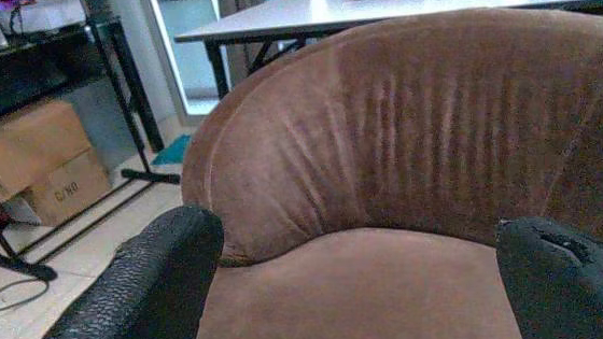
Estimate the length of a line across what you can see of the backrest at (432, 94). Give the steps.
True span ~ 39.2 cm
Opposite edges: (424, 230), (437, 14)
Apparent span = sqrt((437 - 424)**2 + (230 - 14)**2) = 216 px
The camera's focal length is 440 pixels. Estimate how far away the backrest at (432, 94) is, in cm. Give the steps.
Depth = focal length * true span / apparent span = 440 * 39.2 / 216 = 79.9 cm
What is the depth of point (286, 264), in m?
0.79
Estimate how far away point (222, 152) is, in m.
0.75
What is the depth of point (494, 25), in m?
0.72
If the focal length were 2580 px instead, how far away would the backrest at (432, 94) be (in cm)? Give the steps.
Depth = focal length * true span / apparent span = 2580 * 39.2 / 216 = 468.2 cm
